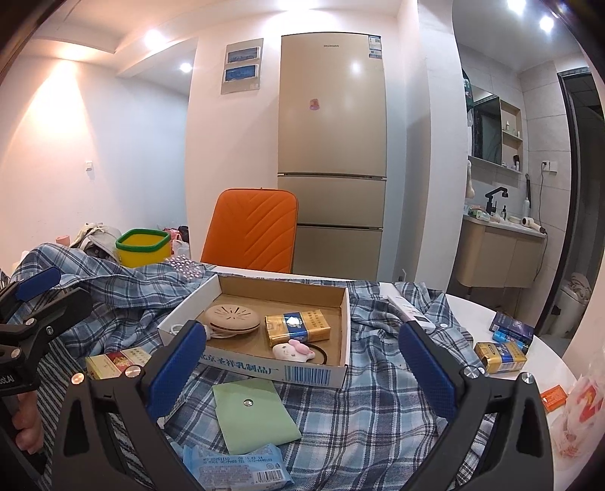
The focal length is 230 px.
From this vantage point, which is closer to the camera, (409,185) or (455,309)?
(455,309)

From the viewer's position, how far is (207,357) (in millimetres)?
243

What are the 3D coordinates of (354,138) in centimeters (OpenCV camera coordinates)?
(24.1, -54.2, 96.6)

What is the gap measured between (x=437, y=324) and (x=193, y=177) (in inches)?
74.76

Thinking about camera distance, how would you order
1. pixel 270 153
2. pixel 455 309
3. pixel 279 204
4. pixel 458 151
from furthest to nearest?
pixel 270 153 → pixel 458 151 → pixel 279 204 → pixel 455 309

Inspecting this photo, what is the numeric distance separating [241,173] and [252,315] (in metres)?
1.506

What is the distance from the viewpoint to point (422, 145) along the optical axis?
1096 mm

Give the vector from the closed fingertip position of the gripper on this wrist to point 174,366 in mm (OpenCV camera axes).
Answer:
(-50, 6, -58)

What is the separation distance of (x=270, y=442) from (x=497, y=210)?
1.980 m

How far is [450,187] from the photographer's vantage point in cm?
101.7

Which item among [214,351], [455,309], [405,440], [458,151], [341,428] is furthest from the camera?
[458,151]

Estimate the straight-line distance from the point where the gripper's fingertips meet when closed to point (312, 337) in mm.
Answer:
193

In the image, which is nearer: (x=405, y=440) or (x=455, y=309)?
(x=405, y=440)

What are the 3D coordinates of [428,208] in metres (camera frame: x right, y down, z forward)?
(0.665, -0.243, 1.078)

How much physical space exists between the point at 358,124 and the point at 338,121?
0.305 ft

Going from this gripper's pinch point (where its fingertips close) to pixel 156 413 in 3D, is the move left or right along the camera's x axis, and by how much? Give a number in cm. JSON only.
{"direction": "left", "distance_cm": 5.0}

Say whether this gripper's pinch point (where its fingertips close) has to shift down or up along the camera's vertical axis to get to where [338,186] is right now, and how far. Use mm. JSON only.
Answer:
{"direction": "up", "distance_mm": 359}

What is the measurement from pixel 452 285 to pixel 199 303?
6.094ft

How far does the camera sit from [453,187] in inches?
40.01

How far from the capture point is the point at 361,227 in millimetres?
1096

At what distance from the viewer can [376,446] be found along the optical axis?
15.4cm

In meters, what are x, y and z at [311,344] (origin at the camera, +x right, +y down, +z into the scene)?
(0.011, 0.123, 0.302)

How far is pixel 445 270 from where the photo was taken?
3.822 feet

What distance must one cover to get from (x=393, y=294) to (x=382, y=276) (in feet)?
4.412

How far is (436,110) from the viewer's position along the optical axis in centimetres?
89.9

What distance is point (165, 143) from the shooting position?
256.4cm

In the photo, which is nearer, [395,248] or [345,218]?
[345,218]
